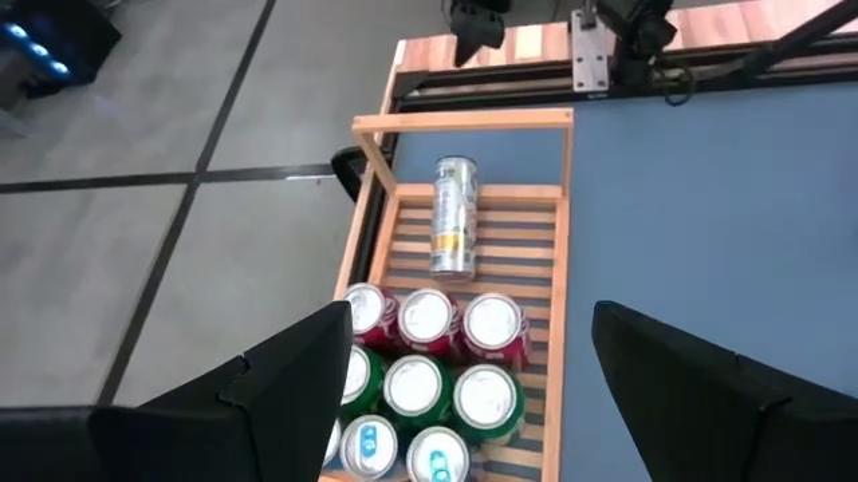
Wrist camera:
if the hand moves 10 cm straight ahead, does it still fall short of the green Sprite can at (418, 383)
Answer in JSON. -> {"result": true}
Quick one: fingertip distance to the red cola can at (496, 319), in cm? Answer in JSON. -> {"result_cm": 30.6}
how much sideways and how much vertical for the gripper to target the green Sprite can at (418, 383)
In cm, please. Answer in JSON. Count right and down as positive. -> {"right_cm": -2.4, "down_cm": 19.7}
